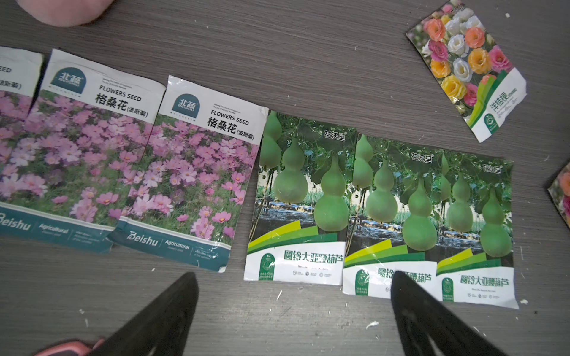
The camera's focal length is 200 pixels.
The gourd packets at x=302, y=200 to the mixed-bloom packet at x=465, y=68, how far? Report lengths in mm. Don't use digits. two hundred eighty-seven millimetres
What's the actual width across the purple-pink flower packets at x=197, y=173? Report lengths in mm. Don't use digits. one hundred ten millimetres
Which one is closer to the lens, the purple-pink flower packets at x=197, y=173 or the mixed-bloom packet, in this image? the purple-pink flower packets
